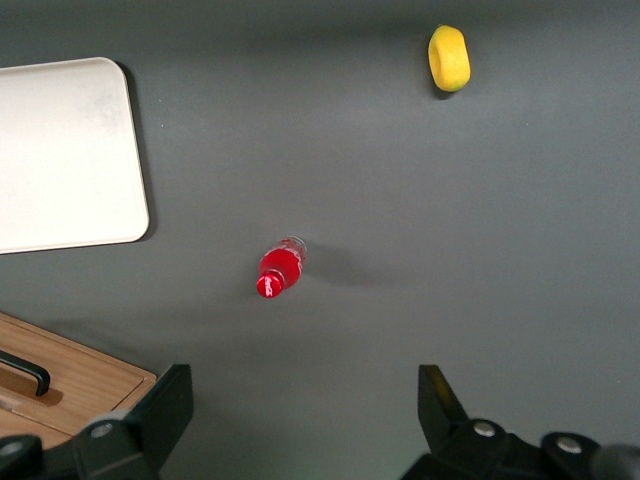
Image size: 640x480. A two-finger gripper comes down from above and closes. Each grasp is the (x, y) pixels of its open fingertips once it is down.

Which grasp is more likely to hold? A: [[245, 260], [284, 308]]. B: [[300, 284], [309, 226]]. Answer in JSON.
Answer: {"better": "A", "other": "misses"}

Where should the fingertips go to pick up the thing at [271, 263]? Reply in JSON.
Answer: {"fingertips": [[245, 273], [303, 278]]}

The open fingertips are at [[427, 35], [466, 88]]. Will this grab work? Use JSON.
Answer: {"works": true}

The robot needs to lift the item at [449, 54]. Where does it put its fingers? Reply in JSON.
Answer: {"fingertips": [[424, 63], [468, 52]]}

